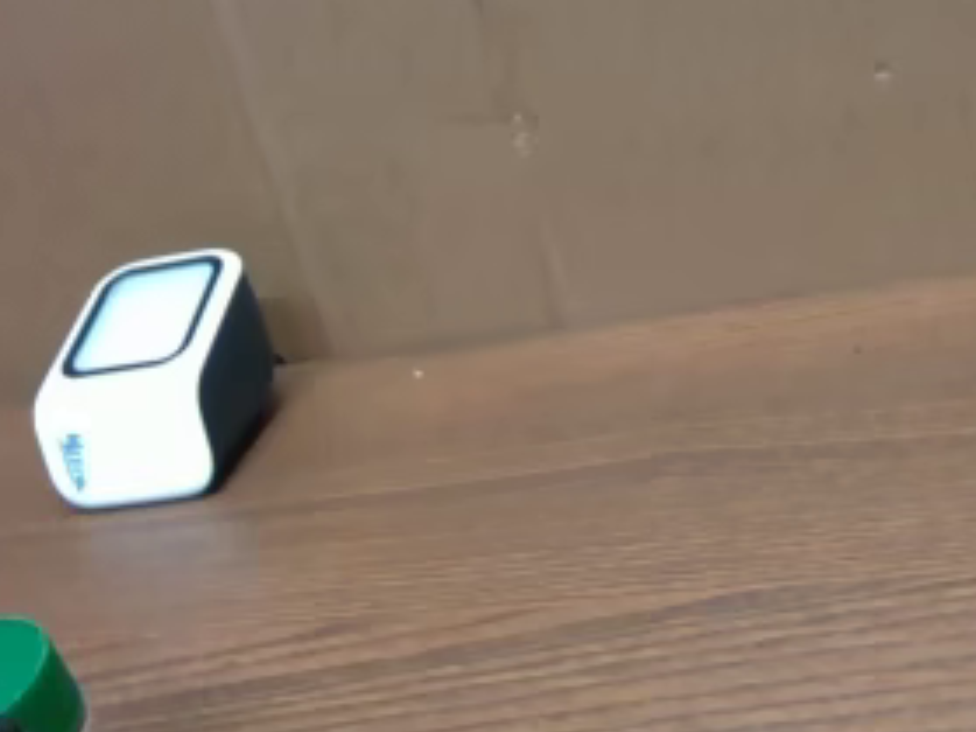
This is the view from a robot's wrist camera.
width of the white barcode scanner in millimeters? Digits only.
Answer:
119
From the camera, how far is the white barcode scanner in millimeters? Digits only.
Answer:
543
